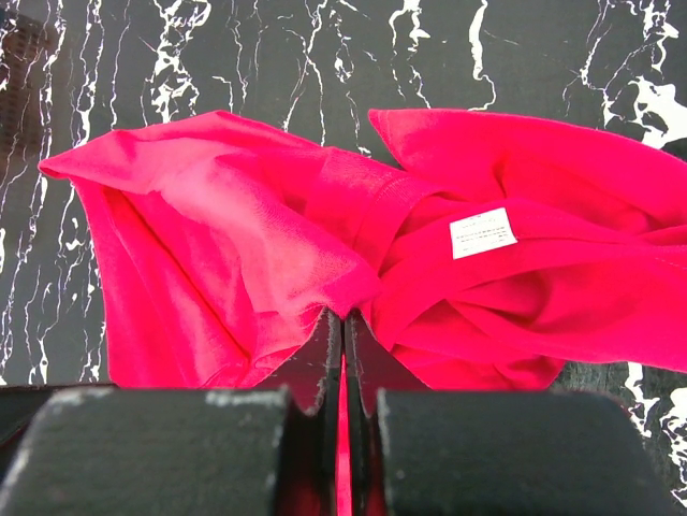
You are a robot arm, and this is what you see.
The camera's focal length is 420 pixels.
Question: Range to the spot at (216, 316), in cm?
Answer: 28.9 cm

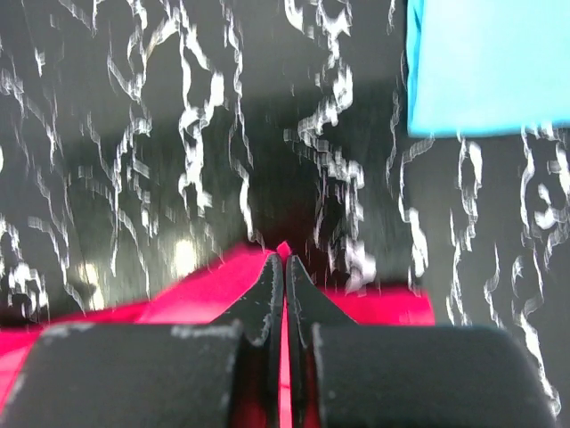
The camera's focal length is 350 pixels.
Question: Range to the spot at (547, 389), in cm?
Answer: 31.0 cm

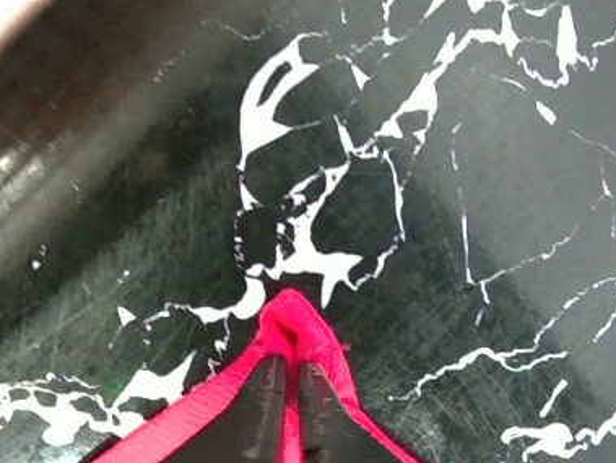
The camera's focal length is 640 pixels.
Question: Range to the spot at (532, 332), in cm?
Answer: 16.2 cm

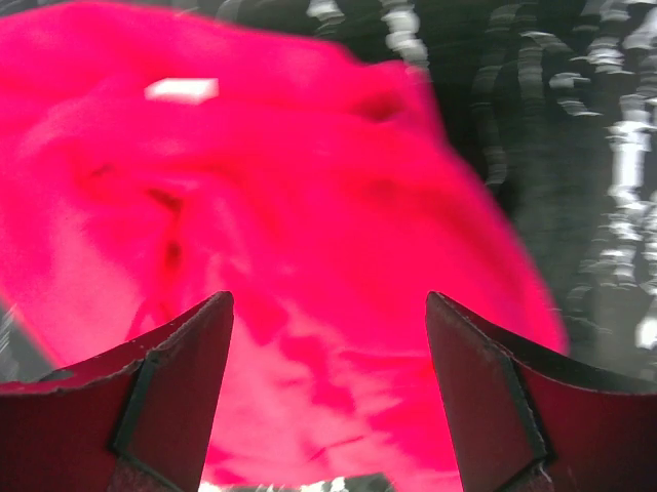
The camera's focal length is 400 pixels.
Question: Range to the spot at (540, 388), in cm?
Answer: 6.9 cm

